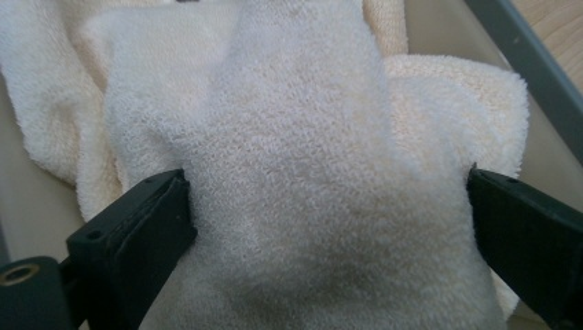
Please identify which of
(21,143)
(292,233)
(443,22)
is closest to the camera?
(292,233)

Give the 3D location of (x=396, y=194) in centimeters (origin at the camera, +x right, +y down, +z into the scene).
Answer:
(2.6, 0.7, 7.5)

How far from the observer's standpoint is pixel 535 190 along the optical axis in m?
0.07

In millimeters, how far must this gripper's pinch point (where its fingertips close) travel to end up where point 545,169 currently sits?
94

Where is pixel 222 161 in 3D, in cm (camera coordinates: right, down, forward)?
(-1.9, -0.1, 8.3)

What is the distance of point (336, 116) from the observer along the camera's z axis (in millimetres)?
78

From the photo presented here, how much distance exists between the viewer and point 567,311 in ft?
0.20

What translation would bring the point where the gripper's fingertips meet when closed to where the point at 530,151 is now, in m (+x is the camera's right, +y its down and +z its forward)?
(0.089, -0.013, 0.009)

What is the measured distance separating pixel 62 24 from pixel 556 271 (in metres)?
0.17

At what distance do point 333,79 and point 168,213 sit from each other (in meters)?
0.06

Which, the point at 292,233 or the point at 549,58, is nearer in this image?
the point at 292,233

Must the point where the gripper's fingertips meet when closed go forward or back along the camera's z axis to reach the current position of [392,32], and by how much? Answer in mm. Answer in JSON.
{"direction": "forward", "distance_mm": 40}

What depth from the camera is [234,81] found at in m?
0.09

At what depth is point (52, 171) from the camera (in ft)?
0.35

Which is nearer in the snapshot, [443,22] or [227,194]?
[227,194]

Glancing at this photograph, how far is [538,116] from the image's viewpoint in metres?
0.12

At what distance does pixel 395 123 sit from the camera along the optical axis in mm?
83

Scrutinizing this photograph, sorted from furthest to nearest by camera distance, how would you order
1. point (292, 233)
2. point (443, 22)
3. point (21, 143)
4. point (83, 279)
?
point (443, 22) > point (21, 143) > point (292, 233) > point (83, 279)

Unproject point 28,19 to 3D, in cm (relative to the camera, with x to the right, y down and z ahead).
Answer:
(-9.1, -5.0, 10.3)

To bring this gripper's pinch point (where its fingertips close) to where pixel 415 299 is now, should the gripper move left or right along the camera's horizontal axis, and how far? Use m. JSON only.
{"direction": "right", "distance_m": 0.022}

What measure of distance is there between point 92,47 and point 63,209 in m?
0.06

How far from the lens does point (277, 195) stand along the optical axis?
7.9cm

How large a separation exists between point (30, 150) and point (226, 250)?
83 millimetres

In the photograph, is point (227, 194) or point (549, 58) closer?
point (227, 194)

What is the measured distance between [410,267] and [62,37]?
139 millimetres

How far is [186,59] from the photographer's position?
0.10m

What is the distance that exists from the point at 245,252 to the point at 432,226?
50 millimetres
